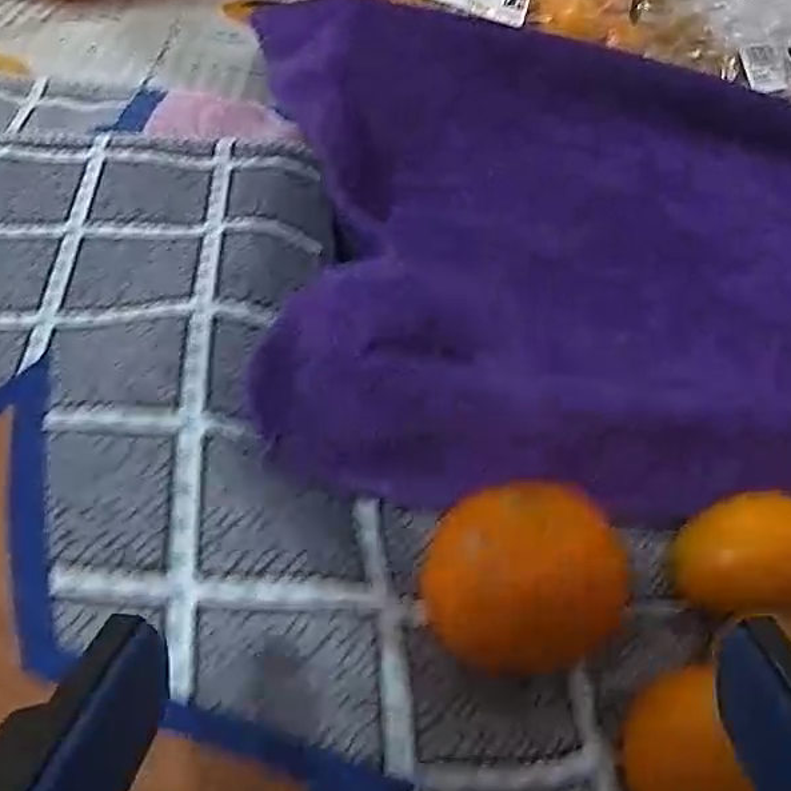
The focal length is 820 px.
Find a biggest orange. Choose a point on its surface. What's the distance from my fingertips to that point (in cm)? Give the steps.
Where the fingertips would meet: pixel (441, 622), depth ≈ 13.1 cm
Biggest orange: pixel (526, 568), depth ≈ 15.2 cm
Forward = object depth − fingertip depth = 15.2 − 13.1 = 2.1 cm
Right of the fingertips ≈ 1.6 cm
Down from the fingertips ≈ -0.5 cm
Distance = √(forward² + right² + down²) = √(2.1² + 1.6² + (-0.5)²) = 2.7 cm
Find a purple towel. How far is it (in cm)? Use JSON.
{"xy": [667, 292], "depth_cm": 26.6}
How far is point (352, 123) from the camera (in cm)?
24.6
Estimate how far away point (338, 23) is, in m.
0.275
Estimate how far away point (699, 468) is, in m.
0.189
